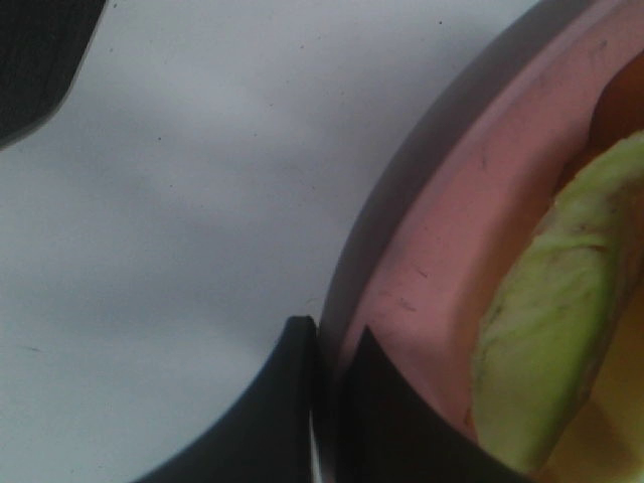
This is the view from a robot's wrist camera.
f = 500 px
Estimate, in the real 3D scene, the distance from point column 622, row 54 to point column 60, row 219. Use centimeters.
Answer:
20.8 cm
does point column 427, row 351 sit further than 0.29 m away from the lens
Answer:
No
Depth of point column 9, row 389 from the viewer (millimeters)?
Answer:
242 mm
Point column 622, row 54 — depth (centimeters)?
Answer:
10.6 cm
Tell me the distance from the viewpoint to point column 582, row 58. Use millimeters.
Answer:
103 mm
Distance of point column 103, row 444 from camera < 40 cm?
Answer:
Yes
